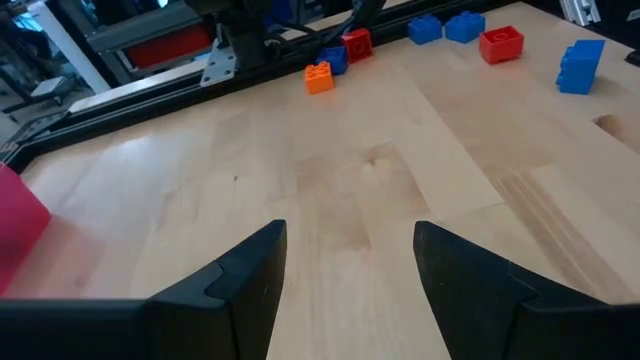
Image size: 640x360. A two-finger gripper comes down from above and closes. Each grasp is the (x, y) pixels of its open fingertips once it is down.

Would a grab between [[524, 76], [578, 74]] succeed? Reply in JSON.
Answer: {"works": false, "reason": "finger_hits_object"}

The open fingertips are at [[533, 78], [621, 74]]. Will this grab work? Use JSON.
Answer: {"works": true}

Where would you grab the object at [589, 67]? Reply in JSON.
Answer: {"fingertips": [[543, 74], [610, 78]]}

